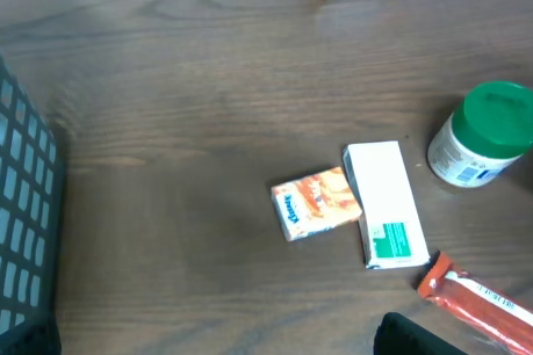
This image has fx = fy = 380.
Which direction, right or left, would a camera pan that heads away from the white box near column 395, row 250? left
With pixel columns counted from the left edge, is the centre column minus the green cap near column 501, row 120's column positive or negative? negative
